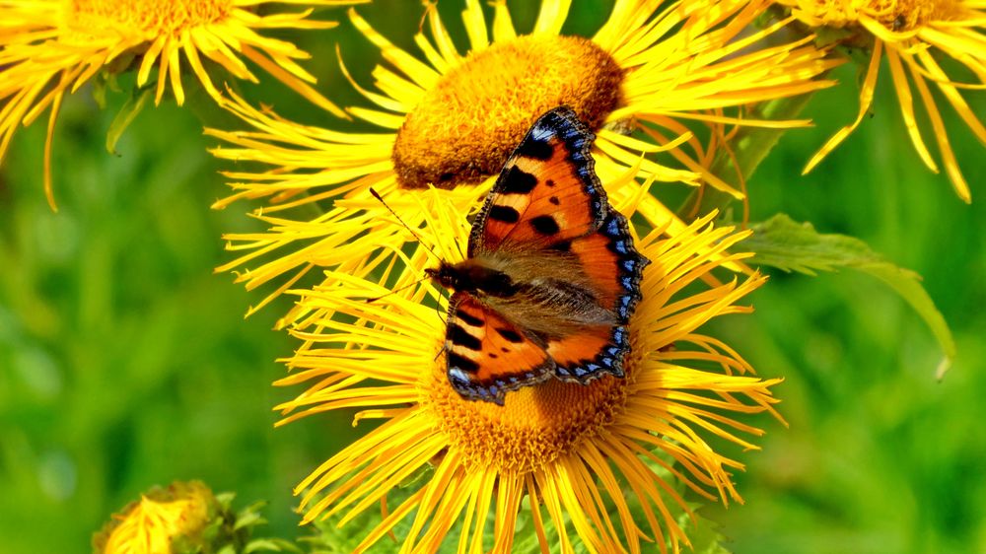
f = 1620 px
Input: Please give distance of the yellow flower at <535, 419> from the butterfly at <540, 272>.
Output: The distance is about 1.0 inches.
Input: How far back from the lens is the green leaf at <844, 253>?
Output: 10.0 inches.
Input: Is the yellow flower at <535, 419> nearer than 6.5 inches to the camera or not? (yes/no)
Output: No
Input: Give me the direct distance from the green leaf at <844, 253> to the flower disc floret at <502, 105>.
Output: Close to 2.3 inches.
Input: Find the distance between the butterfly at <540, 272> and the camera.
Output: That's 9.7 inches.
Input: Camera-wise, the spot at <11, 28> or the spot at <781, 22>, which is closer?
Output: The spot at <781, 22>, by the look of it.
